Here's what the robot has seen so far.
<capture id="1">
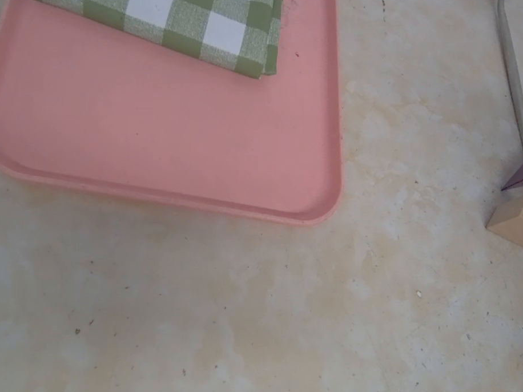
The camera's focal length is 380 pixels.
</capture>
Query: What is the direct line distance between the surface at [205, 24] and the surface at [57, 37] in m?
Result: 0.093 m
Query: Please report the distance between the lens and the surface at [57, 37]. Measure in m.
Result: 0.232 m
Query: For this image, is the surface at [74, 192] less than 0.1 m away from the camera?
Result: no
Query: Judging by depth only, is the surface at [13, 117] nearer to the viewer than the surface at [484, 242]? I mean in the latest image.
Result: yes
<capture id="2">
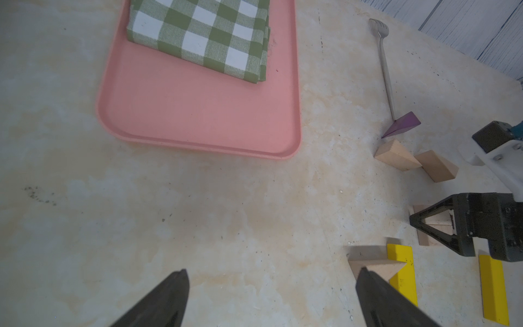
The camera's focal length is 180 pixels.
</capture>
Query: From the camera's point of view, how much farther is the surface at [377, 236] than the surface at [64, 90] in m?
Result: 0.074 m
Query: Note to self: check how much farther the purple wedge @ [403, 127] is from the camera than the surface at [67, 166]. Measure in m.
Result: 0.129 m
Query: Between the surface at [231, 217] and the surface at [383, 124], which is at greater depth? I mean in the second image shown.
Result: the surface at [383, 124]
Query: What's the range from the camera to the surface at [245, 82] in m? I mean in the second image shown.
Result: 0.243 m
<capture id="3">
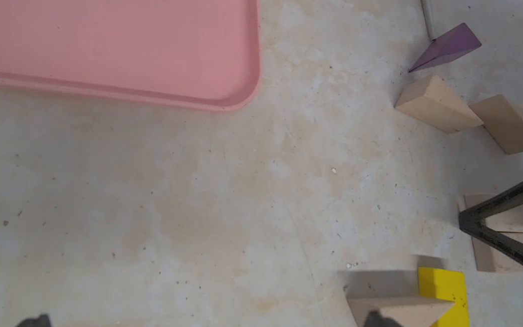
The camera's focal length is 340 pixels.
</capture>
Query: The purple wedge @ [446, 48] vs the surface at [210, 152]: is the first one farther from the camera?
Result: yes
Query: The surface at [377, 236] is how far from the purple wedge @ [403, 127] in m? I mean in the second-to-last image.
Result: 0.171 m
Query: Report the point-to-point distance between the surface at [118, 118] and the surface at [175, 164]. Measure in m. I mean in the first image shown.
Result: 0.043 m
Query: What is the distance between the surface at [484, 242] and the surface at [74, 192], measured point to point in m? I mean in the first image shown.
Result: 0.295 m
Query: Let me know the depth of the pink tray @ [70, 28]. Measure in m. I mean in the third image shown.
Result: 0.184 m
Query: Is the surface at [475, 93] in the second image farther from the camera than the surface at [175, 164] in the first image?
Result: yes
